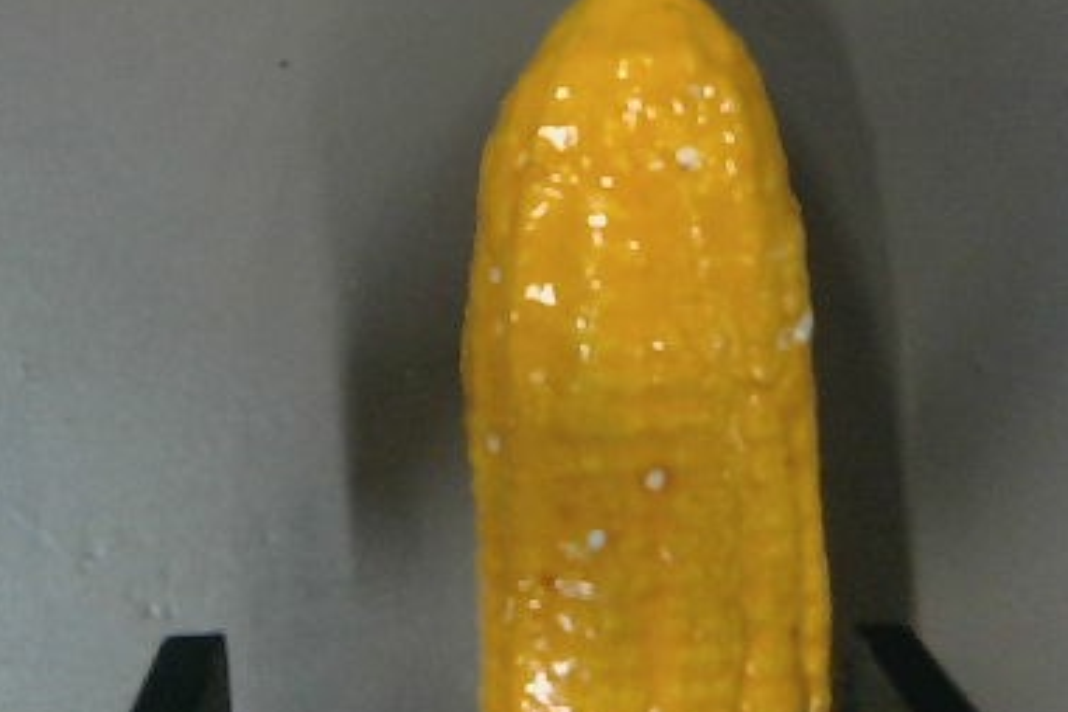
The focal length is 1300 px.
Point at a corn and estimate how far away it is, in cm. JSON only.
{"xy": [637, 306], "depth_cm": 13.4}
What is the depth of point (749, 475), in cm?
13.5
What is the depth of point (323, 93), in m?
0.166
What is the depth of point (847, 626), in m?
0.175
